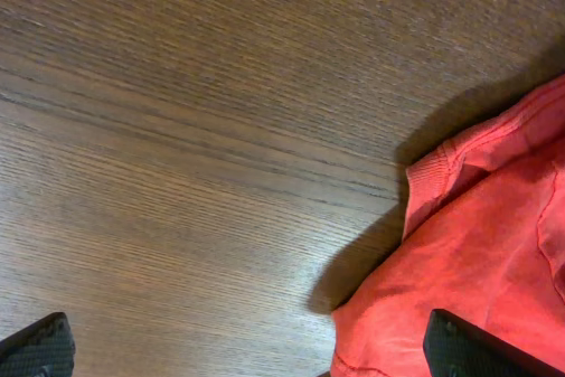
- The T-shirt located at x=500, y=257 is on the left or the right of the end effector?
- Right.
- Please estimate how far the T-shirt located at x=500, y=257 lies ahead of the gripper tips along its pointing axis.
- 3.0 in.
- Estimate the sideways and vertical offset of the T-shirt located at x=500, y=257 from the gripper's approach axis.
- Right: 4.9 in and down: 1.2 in.
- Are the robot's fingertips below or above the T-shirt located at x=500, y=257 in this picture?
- Below.
